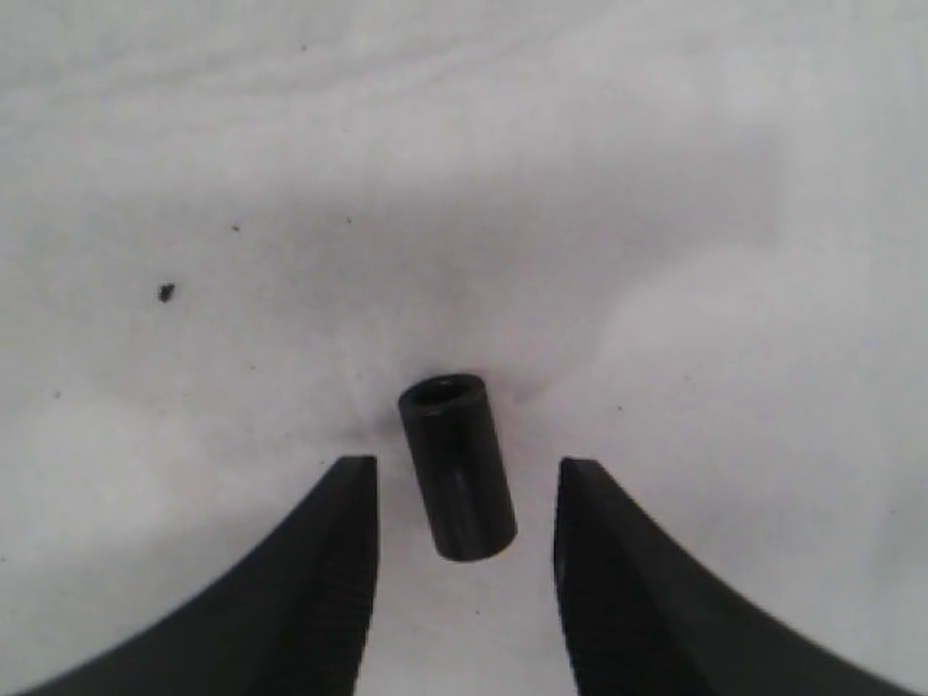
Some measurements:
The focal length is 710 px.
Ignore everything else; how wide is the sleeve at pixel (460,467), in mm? Something like 19 mm.
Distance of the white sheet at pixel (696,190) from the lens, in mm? I'd estimate 159 mm.
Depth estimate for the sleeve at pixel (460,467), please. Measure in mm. The depth is 143 mm.
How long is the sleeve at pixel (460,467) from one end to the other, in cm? around 3.9 cm
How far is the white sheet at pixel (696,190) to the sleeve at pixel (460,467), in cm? Around 8.0 cm.
